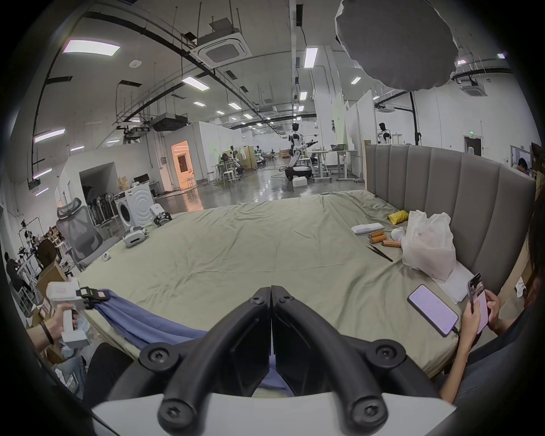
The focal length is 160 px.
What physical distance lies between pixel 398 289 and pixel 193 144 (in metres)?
8.04

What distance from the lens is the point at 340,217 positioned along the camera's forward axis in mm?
766

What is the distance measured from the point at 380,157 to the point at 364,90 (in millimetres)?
8350

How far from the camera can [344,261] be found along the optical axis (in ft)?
1.58

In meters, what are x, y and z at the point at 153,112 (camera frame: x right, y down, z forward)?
(-5.567, -4.938, 5.095)

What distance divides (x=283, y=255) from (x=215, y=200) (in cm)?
355.3

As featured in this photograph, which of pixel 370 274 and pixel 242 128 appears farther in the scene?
pixel 242 128

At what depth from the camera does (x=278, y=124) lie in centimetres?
674.4

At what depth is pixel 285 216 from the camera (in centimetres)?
88.9

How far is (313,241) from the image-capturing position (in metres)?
0.62

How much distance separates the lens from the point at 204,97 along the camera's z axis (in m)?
5.90

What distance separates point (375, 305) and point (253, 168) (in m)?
7.34

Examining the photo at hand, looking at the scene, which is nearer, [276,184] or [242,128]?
[276,184]

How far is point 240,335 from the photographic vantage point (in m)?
0.06

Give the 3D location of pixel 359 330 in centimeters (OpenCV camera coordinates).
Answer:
(18.9, 24.5, 26.5)

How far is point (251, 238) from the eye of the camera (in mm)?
720

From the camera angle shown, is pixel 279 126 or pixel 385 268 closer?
pixel 385 268

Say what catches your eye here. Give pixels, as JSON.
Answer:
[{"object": "shirt", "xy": [142, 318]}, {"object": "phone", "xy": [432, 310]}, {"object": "plastic bag", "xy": [427, 244]}, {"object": "grey headboard", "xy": [442, 183]}]
